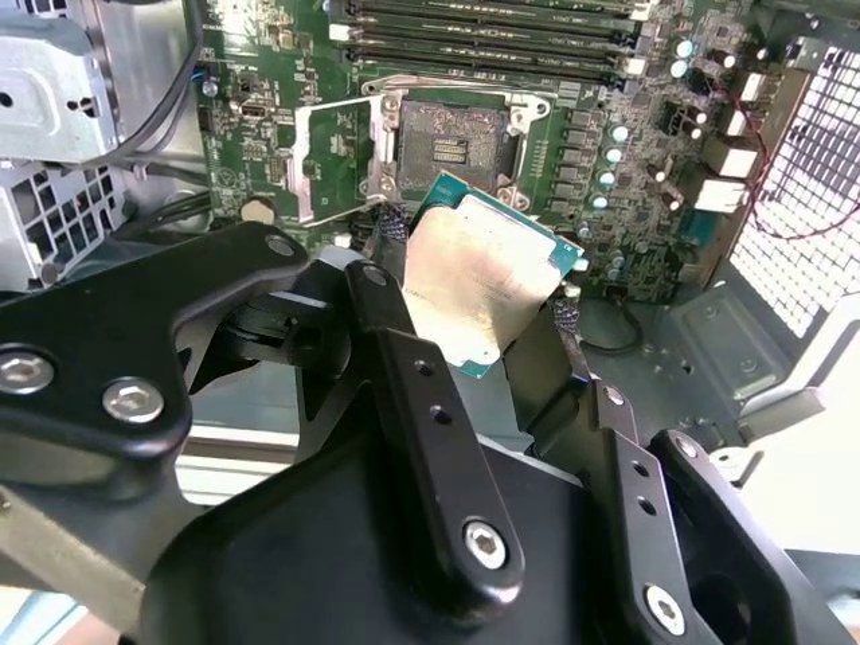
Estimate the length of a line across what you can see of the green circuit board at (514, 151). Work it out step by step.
Actual size ≈ 28.4 cm
Opposite edges: (206, 151), (699, 151)
Apparent size = 699 − 206 = 493 px
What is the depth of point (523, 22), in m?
0.265
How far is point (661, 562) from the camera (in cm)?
7.4
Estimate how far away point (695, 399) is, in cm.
27.1
